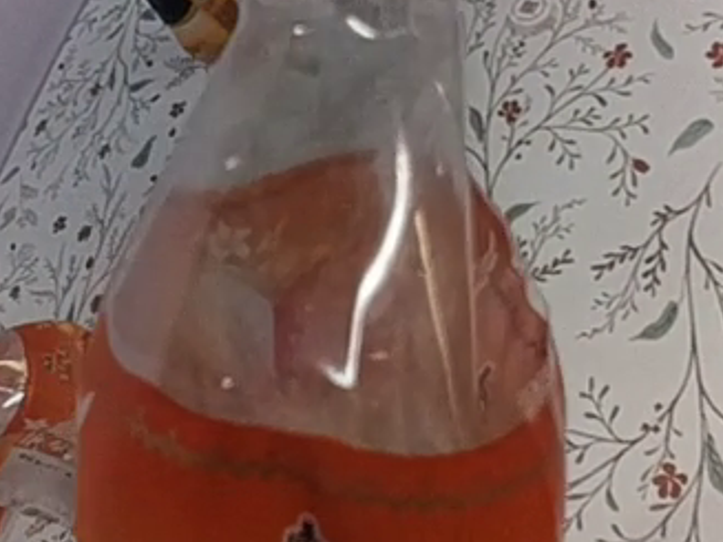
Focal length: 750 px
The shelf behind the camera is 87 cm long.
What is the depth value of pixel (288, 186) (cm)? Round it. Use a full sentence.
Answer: The camera depth at pixel (288, 186) is 7 cm.
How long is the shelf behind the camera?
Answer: 87 cm
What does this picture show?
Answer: A close view of a clear and orange-red plastic package or container on a white surface with a pattern of flowers and branches, with part of another orange item at the left edge.
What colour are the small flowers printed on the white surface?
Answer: The small flowers are red.
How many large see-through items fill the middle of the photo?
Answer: Just one
